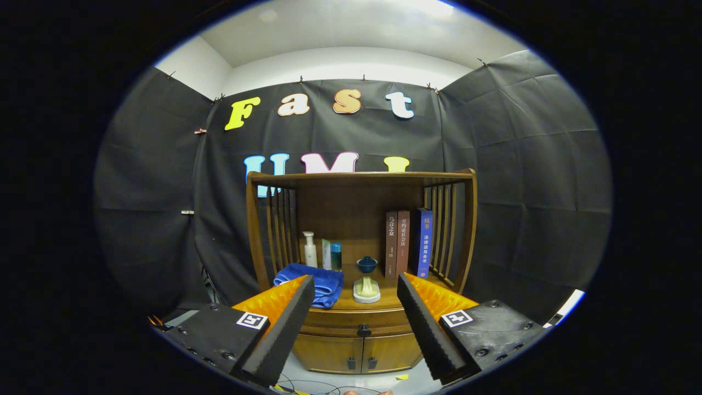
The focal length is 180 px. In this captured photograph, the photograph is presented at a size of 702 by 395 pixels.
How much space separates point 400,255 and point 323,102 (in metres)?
1.20

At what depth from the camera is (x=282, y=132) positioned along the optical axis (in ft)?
3.45

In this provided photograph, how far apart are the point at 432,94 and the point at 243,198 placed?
169.8 cm

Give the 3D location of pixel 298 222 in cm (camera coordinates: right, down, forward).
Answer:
(-23.4, 8.3, 71.1)

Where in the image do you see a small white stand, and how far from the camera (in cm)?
[367, 291], 43.1 cm

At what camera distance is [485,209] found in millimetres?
830

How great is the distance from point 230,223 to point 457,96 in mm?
1926

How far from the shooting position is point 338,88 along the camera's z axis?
3.532 ft

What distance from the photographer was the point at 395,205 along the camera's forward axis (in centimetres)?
71.1

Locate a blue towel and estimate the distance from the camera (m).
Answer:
[321,282], 0.442 m

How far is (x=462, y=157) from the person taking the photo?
1.00 metres

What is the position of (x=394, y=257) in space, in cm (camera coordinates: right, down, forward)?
(12.9, 19.4, 55.0)

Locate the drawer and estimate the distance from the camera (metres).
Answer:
(356, 321), 0.374 metres

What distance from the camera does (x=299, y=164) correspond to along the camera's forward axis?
3.528 feet

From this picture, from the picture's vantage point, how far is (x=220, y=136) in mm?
976

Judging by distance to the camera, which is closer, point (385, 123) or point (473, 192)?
point (473, 192)

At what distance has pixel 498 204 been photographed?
738mm

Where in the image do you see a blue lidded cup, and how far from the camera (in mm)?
(367, 265), 613 mm

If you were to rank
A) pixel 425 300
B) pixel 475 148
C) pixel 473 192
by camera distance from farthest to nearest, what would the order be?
pixel 475 148
pixel 473 192
pixel 425 300

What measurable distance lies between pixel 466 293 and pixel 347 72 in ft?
6.89

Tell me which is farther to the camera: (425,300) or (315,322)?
(315,322)
